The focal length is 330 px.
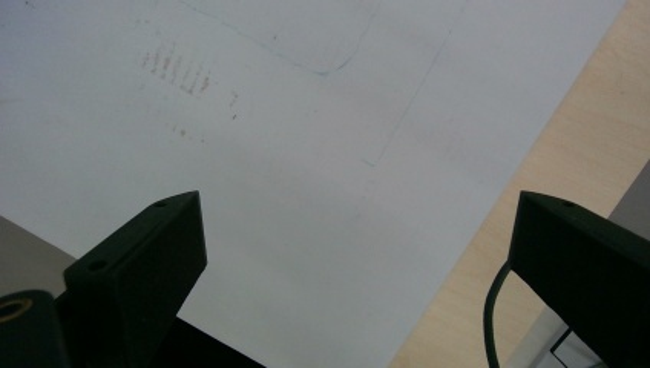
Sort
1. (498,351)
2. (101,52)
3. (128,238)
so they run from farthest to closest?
1. (498,351)
2. (101,52)
3. (128,238)

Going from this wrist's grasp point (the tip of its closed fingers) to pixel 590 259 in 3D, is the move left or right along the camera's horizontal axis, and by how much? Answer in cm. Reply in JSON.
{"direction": "right", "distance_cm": 5.0}

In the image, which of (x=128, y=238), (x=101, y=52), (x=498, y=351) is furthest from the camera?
(x=498, y=351)

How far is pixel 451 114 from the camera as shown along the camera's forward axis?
13.67 inches

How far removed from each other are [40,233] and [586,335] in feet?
1.63

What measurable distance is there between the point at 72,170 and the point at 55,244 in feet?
0.29

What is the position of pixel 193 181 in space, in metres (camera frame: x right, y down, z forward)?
(-0.144, -0.004, 0.368)

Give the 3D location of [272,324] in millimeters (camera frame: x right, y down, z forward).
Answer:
(-59, 160, 381)

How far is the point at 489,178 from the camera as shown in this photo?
353mm

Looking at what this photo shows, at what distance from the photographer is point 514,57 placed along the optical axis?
0.34 meters

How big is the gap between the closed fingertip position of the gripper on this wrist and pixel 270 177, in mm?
260

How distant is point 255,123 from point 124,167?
6.18 inches

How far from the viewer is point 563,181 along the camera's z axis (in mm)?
363

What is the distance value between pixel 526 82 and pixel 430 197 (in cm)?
15.3

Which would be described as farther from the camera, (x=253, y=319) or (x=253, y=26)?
(x=253, y=319)

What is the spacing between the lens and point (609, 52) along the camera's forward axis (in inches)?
13.67

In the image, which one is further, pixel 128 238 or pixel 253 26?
pixel 253 26

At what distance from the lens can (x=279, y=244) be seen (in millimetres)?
371

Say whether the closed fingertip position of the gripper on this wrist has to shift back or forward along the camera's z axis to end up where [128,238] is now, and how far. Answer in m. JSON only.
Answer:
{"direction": "back", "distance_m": 0.043}

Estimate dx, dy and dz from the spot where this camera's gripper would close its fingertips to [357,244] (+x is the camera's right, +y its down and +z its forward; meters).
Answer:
(0.029, 0.057, 0.254)

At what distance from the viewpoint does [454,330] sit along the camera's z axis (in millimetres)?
386

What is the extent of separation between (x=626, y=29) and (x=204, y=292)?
0.53m

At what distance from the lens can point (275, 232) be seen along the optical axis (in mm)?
370

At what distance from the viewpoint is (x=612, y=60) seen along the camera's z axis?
1.141 ft

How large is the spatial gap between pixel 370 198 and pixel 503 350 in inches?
9.48

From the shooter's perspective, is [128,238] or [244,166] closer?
[128,238]

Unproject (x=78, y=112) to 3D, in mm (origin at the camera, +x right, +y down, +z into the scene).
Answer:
(-272, -80, 367)
